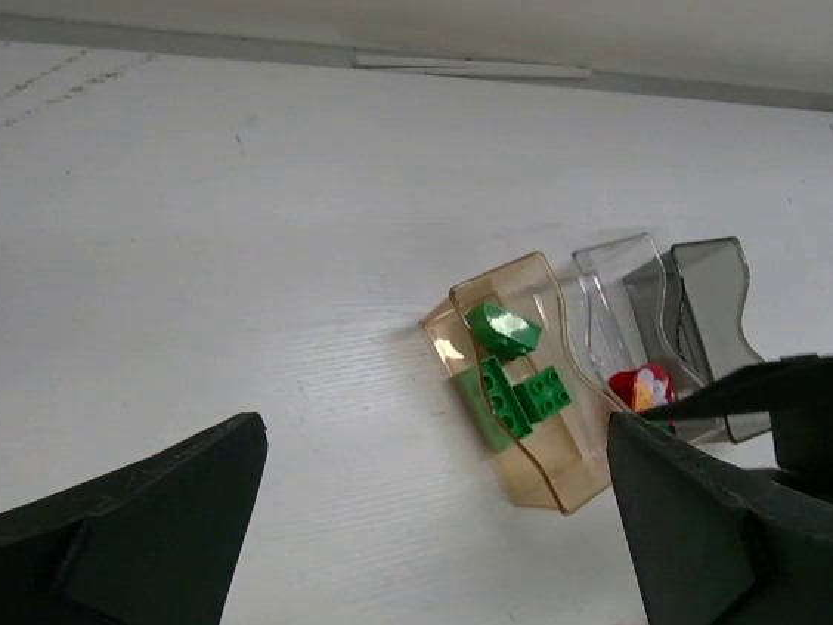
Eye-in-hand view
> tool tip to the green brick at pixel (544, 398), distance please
27.9 centimetres
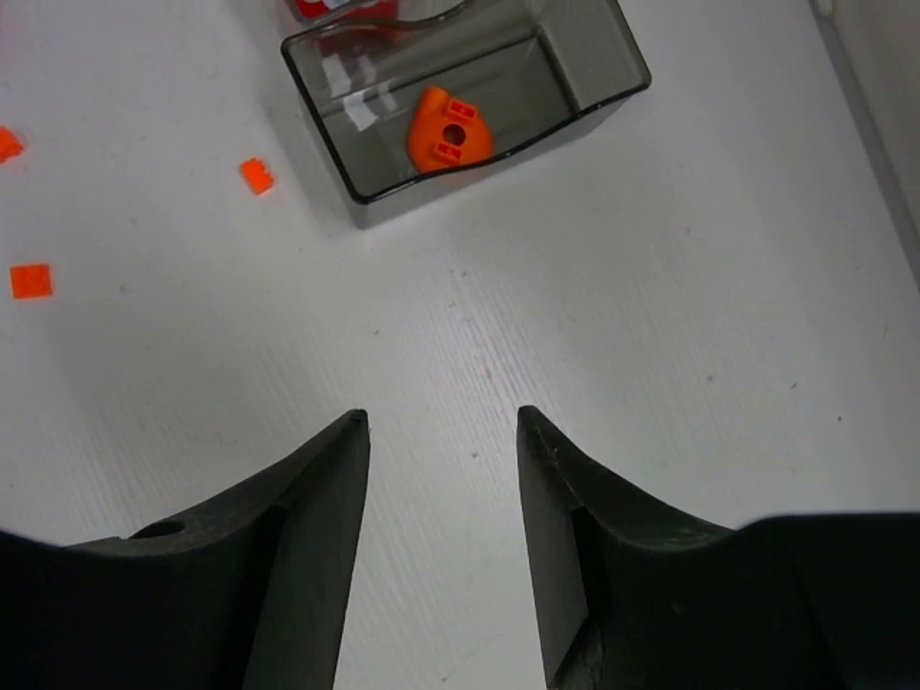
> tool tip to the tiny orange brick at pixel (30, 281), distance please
25.2 centimetres
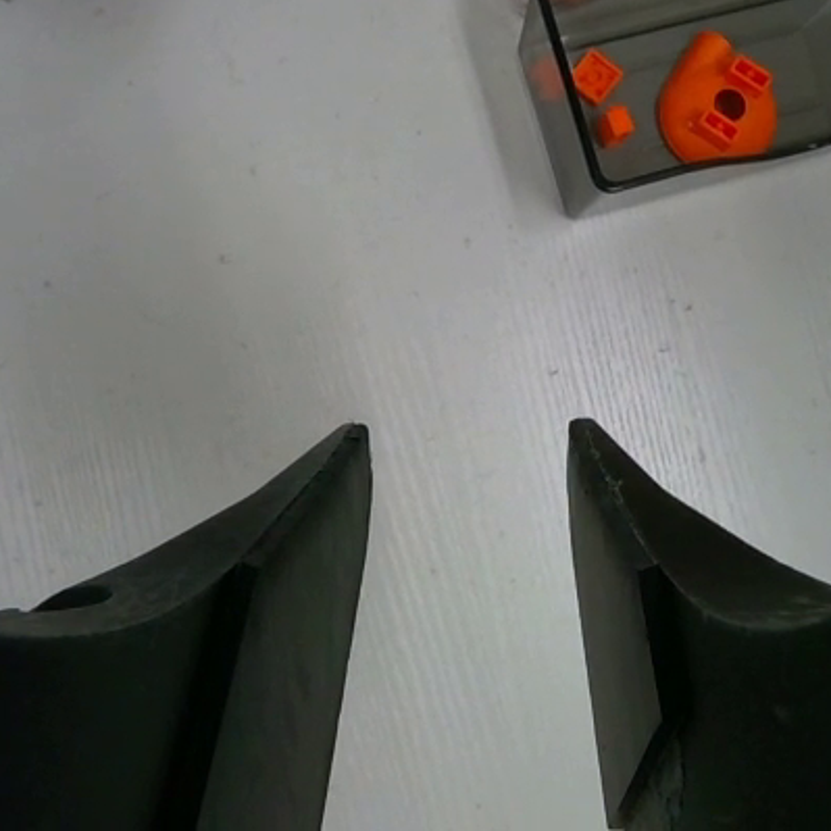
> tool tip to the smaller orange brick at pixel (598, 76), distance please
21.2 centimetres
